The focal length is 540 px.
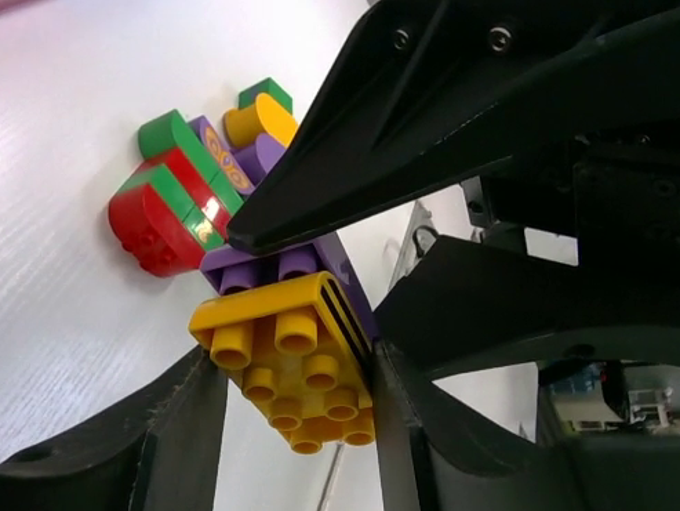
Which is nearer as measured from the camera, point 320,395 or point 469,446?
point 469,446

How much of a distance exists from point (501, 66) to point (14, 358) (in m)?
0.248

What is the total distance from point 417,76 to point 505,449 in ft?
0.307

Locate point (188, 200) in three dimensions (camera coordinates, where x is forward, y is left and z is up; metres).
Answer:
(0.331, 0.093, 0.033)

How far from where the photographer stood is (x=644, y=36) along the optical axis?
10.2cm

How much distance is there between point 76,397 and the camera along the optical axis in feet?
0.900

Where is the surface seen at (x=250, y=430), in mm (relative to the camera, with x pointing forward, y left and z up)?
(383, 65, -126)

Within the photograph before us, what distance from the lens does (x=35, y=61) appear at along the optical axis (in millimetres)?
294

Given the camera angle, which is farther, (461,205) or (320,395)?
(461,205)

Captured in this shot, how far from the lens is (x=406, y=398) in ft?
0.323

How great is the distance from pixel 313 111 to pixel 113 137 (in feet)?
0.749

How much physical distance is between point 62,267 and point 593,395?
5.019m

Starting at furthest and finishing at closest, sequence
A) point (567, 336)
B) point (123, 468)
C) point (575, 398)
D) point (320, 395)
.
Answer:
point (575, 398) → point (567, 336) → point (320, 395) → point (123, 468)

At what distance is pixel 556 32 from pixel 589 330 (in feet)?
0.278

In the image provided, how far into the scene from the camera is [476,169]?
12.3cm

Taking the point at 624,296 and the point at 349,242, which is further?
the point at 349,242

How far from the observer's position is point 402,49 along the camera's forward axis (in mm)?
152

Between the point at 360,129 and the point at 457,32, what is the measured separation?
3.3 cm

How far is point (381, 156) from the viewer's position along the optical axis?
0.128 metres

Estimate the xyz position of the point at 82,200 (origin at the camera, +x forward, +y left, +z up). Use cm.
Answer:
(30.1, 14.6, 3.1)

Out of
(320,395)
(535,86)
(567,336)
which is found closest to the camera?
(535,86)

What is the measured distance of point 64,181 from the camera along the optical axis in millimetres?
294

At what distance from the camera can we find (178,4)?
1.331ft
